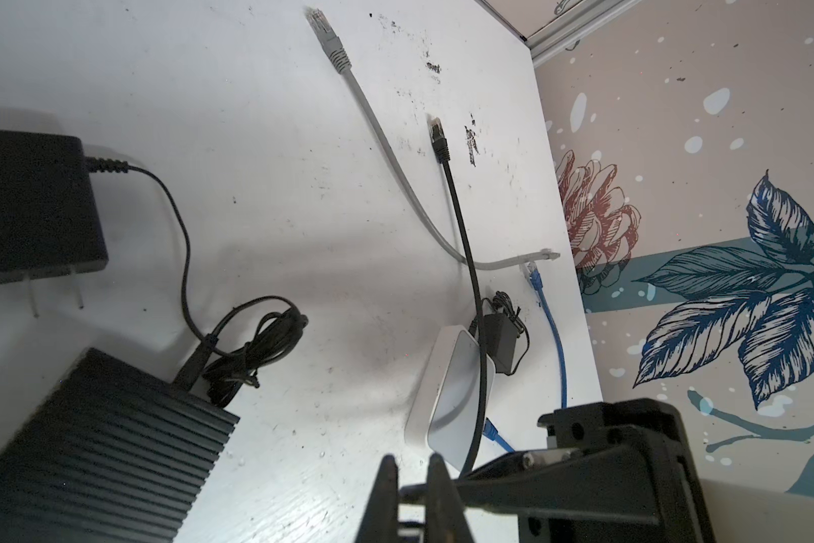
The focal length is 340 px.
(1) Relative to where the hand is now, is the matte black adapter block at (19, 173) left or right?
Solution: My answer: left.
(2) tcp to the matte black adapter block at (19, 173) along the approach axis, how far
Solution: Approx. 6.7 centimetres.
